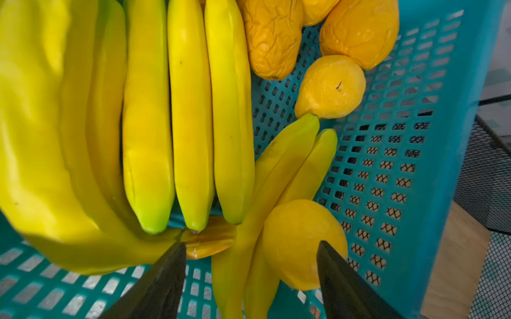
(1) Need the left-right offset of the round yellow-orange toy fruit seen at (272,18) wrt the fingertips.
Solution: Right by 1.8 centimeters.
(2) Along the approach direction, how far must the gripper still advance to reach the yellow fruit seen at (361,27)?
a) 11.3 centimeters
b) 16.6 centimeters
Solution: a
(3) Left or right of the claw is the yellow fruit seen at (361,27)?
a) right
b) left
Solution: a
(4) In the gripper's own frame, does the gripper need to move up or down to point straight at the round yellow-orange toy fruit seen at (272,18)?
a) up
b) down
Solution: a
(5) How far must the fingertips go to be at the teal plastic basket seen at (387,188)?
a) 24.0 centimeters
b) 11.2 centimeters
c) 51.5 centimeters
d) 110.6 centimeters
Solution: b
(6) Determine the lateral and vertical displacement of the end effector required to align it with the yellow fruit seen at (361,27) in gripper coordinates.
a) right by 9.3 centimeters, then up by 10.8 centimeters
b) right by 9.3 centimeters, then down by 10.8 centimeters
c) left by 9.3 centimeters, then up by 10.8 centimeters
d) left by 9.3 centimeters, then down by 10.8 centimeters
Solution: a
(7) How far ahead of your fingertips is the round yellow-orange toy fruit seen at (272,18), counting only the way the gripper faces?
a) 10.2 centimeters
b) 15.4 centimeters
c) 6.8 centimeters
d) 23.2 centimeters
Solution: a
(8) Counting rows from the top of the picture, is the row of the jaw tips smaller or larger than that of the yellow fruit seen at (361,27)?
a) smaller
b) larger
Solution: b
